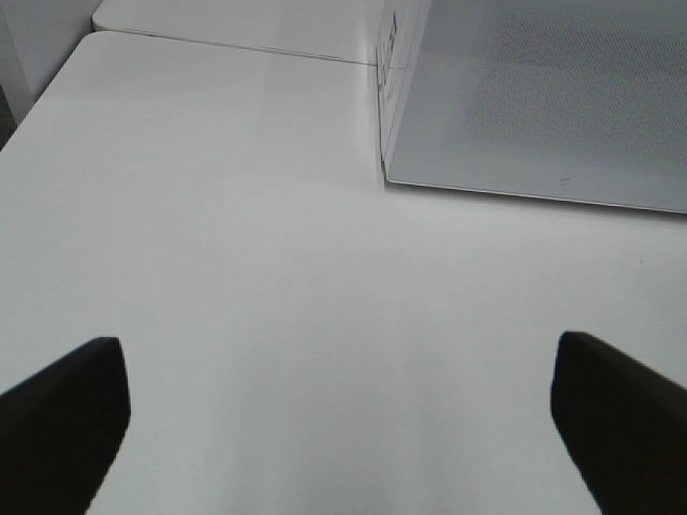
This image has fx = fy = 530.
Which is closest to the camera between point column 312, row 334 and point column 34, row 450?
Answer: Point column 34, row 450
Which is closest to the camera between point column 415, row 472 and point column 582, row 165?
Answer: Point column 415, row 472
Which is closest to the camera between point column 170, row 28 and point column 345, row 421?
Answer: Point column 345, row 421
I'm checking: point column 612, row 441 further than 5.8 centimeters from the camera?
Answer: Yep
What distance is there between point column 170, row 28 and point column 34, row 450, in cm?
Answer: Approximately 69.8 centimeters
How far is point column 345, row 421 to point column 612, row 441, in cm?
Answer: Approximately 27.5 centimeters
